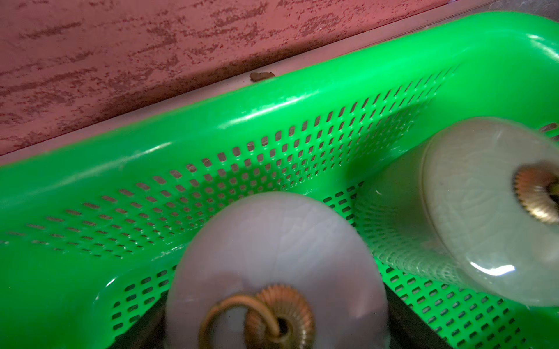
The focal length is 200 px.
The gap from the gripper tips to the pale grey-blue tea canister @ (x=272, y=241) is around 3.8 cm.
